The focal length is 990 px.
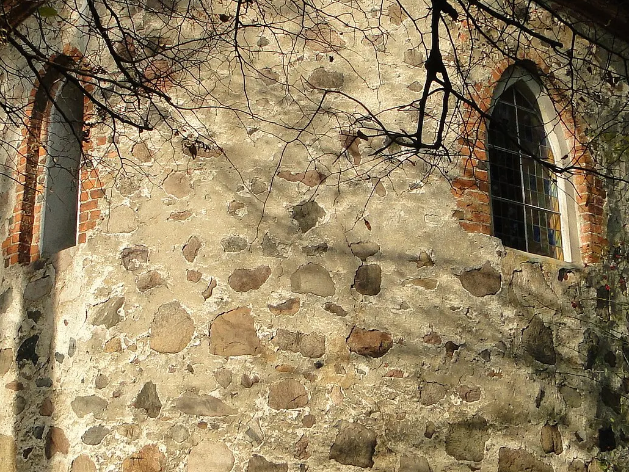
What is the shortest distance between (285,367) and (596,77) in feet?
13.3

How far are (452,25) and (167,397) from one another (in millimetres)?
3607

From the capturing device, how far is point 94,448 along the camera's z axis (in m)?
6.91

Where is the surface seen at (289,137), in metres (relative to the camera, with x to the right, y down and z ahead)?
(-0.18, -0.73, 7.32)

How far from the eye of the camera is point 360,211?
7235 mm

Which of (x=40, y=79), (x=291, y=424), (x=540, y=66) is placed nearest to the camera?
(x=40, y=79)

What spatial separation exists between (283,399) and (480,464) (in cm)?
145

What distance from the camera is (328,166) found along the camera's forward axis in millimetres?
7274

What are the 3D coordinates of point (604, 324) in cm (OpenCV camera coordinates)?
(223, 68, 792)

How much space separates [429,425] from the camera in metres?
6.95

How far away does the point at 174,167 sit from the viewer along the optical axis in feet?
24.1

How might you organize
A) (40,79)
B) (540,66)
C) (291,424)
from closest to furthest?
(40,79) → (291,424) → (540,66)

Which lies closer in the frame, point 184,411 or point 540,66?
point 184,411

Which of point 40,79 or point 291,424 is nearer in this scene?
point 40,79

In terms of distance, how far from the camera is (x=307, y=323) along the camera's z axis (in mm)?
6947

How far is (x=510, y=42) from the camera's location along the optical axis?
315 inches

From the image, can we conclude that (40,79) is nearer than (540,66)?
Yes

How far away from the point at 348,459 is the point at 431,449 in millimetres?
595

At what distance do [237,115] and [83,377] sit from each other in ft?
7.31

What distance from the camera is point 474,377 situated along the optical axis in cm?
717

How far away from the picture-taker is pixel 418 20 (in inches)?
302

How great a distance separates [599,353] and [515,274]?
38.4 inches

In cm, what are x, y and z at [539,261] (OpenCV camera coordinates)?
(170, 19, 770)
